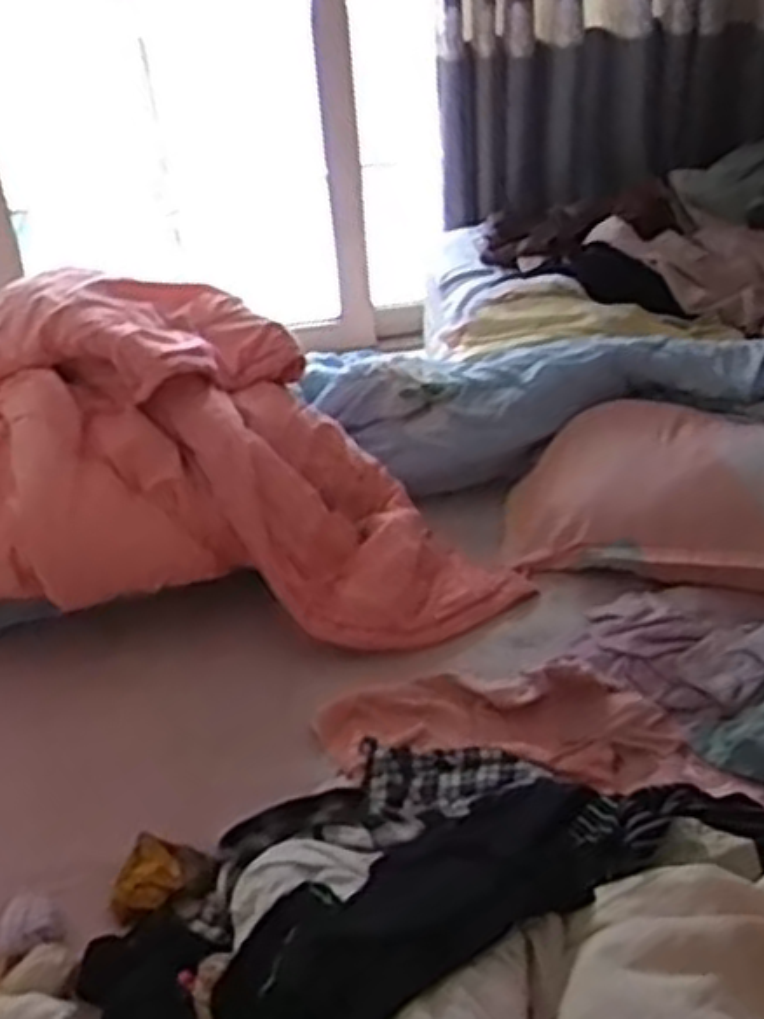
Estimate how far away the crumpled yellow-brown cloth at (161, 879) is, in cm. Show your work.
Opposite edges: (114, 880), (213, 880)
True size: about 10.9 cm
Apparent size = 213 - 114 = 99 px
Focal length: about 1170 px
Distance = focal length * true size / apparent size = 1170 * 10.9 / 99 = 128.8 cm
